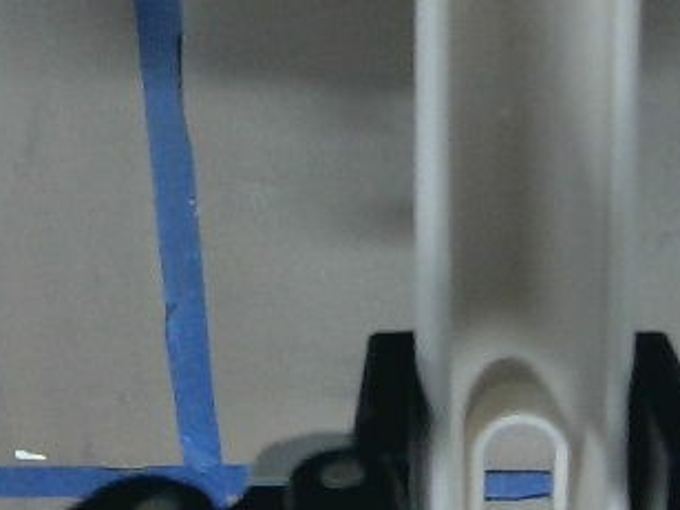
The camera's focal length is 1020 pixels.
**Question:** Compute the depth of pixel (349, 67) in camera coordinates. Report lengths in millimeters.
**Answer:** Close to 226 mm.

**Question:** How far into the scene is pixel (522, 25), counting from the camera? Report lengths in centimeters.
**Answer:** Maybe 15.7 cm.

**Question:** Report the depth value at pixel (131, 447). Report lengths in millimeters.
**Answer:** I'd say 266 mm.

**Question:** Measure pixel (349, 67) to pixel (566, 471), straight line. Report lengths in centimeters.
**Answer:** Estimated: 10.8 cm.

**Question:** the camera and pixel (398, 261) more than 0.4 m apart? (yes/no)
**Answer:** No

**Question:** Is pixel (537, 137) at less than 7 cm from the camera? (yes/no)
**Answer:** No

